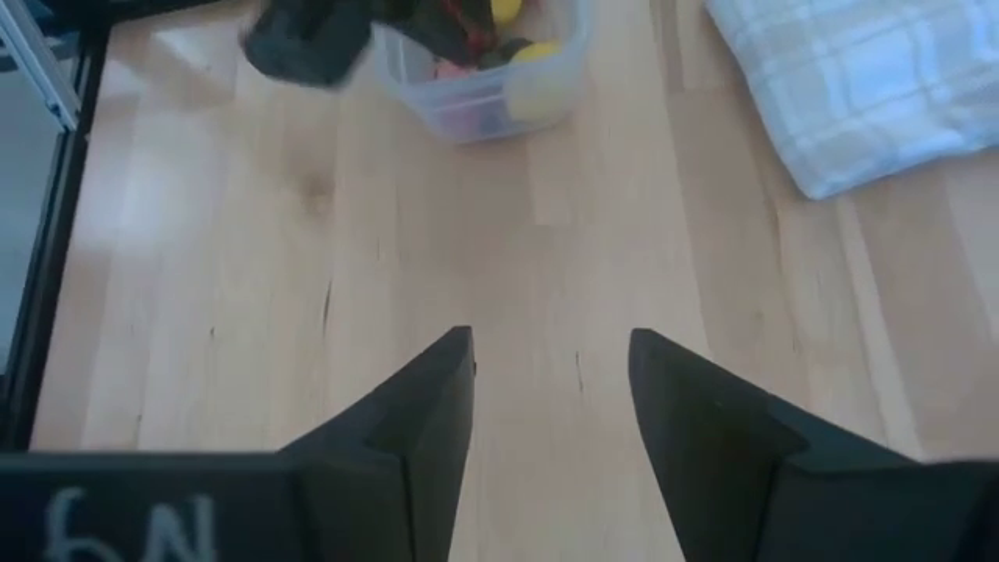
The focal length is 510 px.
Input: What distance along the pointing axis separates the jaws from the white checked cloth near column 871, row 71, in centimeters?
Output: Approximately 20.0 cm.
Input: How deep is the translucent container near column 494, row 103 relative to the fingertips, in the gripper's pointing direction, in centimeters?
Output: Approximately 21.8 cm.
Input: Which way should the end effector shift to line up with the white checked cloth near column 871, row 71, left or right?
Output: Right.
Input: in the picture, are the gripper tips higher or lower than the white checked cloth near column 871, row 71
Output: Lower.
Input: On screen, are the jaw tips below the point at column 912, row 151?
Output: Yes.
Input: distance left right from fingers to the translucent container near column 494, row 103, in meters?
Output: Left: 0.015 m.
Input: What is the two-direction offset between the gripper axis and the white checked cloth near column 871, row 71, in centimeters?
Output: Right: 19.1 cm and up: 6.5 cm.
